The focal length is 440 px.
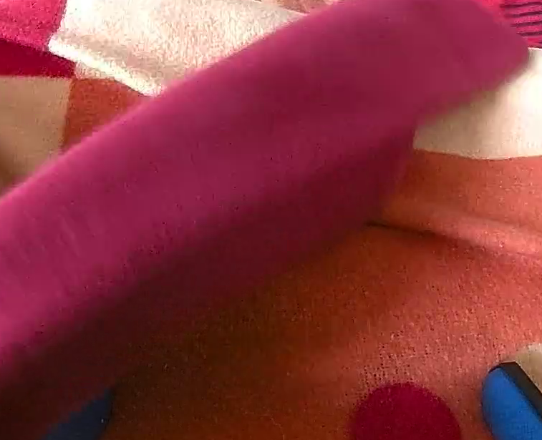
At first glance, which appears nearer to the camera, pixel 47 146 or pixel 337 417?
pixel 337 417

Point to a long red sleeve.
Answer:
[172, 194]

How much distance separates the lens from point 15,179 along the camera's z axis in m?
0.119

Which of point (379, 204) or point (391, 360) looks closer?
point (391, 360)

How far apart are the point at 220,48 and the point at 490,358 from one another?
0.132m

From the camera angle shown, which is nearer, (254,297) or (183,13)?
(254,297)

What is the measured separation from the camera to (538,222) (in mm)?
127

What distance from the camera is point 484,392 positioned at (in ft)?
0.312

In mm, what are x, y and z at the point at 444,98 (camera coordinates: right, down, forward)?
(59, -43, 140)

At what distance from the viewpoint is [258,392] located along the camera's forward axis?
97mm

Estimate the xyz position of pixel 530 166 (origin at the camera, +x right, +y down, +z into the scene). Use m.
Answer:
(0.097, -0.021, 0.145)

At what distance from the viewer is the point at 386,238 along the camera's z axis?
124mm

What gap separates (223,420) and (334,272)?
0.048m

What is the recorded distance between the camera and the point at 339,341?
105 mm

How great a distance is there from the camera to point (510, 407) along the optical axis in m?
0.084

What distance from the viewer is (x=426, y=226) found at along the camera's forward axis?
12.5 cm

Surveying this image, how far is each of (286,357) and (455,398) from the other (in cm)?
4.4

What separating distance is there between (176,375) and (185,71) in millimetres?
96
